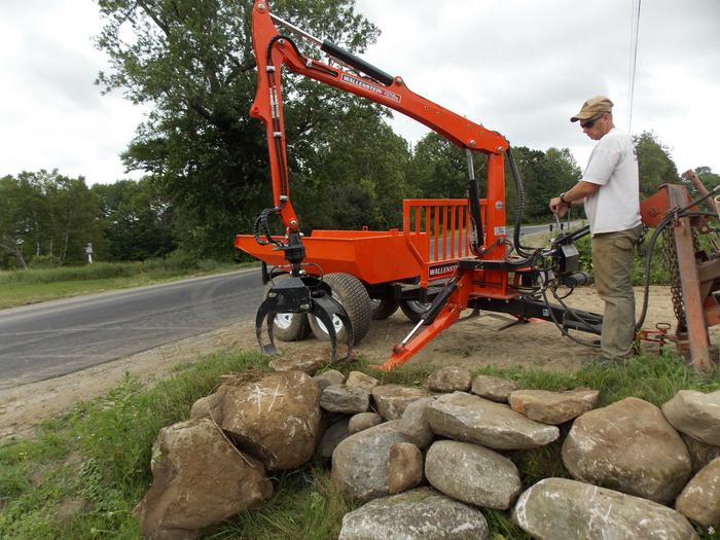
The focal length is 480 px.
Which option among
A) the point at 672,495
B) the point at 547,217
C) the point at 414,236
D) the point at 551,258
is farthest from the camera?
the point at 547,217

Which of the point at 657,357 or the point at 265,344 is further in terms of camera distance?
the point at 265,344

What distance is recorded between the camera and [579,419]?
7.71 feet

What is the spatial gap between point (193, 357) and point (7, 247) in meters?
45.2

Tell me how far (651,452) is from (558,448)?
44 cm

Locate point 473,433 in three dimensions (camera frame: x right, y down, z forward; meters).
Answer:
(0.58, 0.83, 2.44)

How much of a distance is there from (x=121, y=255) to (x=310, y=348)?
58.2m

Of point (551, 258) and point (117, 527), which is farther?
point (551, 258)

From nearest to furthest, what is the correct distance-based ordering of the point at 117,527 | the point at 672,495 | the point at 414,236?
1. the point at 672,495
2. the point at 117,527
3. the point at 414,236

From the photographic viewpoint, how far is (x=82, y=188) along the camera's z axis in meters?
44.6

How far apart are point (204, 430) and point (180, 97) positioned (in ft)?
62.4

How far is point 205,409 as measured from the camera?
3244 millimetres

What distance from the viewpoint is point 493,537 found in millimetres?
2252

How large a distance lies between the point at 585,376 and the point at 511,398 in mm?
503

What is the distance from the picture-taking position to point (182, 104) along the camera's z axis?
64.7 ft

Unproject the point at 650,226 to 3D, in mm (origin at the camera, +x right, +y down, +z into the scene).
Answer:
(2059, -306, 3396)

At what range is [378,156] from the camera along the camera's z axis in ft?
131

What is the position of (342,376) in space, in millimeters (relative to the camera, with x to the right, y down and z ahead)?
(-139, 824, 3691)

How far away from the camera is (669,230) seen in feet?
10.6

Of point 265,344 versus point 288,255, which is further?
point 265,344

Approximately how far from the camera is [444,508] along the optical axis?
7.62 ft

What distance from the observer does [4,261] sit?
140ft

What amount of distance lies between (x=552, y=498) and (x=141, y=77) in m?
20.4
